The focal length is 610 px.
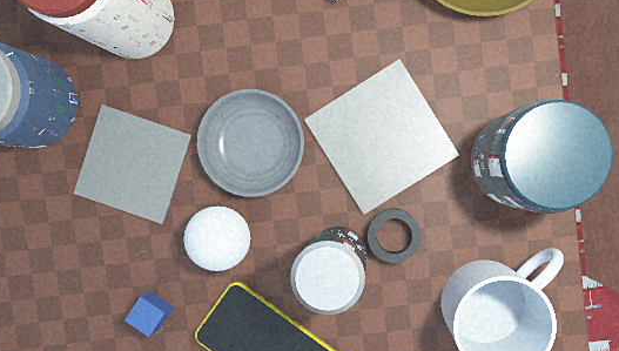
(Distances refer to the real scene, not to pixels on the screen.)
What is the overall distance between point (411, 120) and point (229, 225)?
0.186 m

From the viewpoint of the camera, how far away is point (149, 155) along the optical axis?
0.576 metres

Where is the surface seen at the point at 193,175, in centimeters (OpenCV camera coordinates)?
(-10.6, 0.1, 57.5)

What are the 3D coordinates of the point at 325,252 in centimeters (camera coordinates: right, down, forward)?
(1.2, 5.5, 42.8)

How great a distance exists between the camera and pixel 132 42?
0.527m

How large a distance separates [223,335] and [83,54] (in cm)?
28.6

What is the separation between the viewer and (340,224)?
1.840ft

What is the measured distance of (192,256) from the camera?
0.528m

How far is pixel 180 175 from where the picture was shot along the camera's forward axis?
577 mm

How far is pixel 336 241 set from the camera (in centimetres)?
43.5

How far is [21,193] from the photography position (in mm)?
593

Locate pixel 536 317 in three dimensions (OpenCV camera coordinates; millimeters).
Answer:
(192, 121, 499)

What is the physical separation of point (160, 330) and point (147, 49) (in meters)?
0.255

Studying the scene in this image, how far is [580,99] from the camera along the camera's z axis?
1332mm

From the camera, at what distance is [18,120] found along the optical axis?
0.504m
